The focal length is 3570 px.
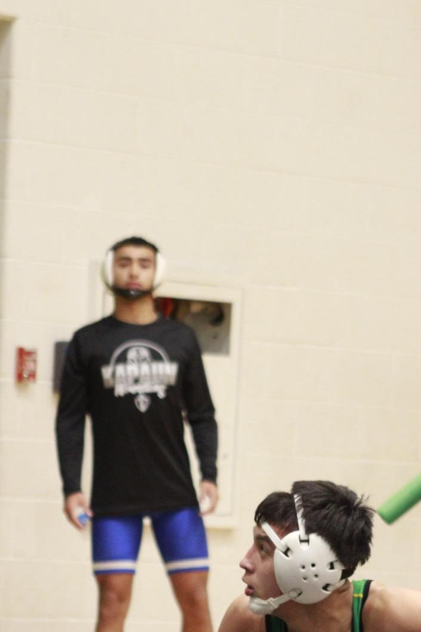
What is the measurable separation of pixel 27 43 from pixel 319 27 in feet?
6.10

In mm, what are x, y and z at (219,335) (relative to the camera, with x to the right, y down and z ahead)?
(39, 81, 14939)

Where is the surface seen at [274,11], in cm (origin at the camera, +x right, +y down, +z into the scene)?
(27, -129, 1516)

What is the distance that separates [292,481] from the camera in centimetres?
1554

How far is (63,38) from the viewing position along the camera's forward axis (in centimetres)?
1412

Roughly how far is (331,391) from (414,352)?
24.8 inches

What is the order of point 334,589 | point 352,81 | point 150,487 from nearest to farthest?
1. point 334,589
2. point 150,487
3. point 352,81

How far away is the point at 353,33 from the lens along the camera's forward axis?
15.6 m

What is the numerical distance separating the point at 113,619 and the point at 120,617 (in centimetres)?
5

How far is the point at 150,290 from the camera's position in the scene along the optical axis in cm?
1337

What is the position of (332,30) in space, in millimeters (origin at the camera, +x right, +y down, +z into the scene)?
(526, -1232, 15459)

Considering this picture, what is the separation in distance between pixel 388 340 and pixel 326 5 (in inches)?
59.2

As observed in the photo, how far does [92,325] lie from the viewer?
13336 millimetres

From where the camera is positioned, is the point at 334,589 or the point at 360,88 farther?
the point at 360,88

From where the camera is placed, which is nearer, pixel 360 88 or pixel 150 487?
pixel 150 487

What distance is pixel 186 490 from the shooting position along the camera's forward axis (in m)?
13.2

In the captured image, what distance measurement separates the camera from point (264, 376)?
15105 mm

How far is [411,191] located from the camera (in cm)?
1588

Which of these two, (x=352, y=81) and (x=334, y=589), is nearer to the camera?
(x=334, y=589)

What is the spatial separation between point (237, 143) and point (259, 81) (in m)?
0.31

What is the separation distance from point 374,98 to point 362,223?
0.56 m

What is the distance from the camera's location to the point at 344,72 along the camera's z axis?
15515 millimetres

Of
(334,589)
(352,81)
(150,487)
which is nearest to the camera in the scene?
(334,589)
